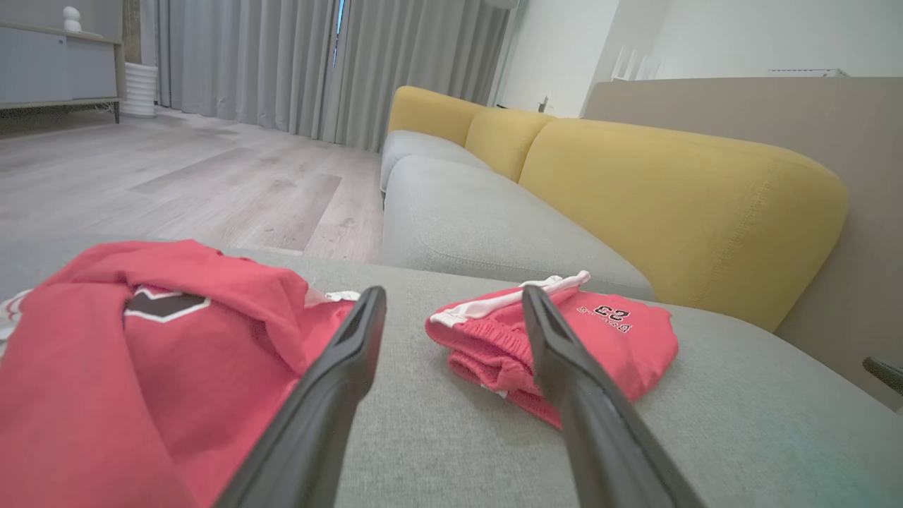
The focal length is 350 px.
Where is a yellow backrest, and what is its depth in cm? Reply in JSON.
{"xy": [716, 210], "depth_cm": 70.0}
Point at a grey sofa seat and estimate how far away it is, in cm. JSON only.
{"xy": [468, 226], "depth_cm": 70.3}
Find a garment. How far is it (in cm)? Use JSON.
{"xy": [484, 315], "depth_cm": 26.0}
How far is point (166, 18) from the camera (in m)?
2.644
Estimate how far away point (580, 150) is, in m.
1.221
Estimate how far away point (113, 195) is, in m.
1.198
